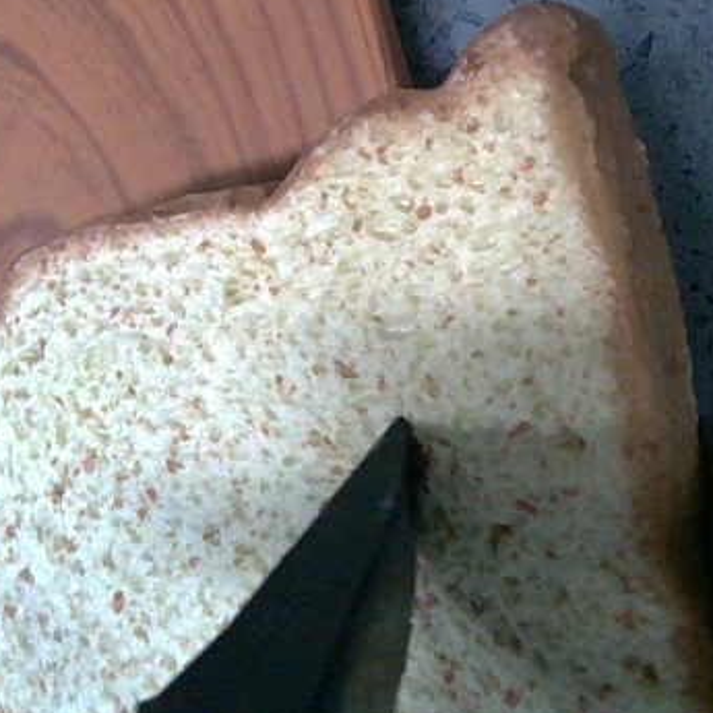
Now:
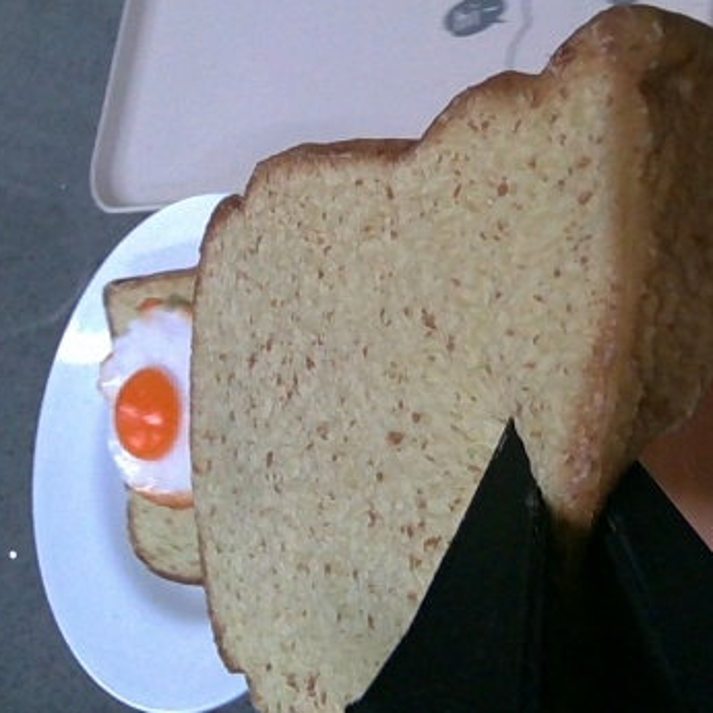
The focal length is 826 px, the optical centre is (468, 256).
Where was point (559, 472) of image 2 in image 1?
moved
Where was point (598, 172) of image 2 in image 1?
moved
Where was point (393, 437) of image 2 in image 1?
moved
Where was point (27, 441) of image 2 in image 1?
out of view
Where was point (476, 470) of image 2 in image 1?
moved
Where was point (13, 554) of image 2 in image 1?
out of view
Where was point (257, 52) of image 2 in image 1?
out of view
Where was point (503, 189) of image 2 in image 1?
moved
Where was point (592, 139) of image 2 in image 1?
moved
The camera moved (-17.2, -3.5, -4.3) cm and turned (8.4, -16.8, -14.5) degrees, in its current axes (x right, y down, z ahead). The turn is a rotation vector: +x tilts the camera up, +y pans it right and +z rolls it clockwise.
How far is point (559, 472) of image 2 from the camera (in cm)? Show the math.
In image 1: it moved, so can't triangulate
Estimated depth ≈ 8.1 cm
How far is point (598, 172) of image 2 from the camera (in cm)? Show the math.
In image 1: it moved, so can't triangulate
Estimated depth ≈ 8.3 cm
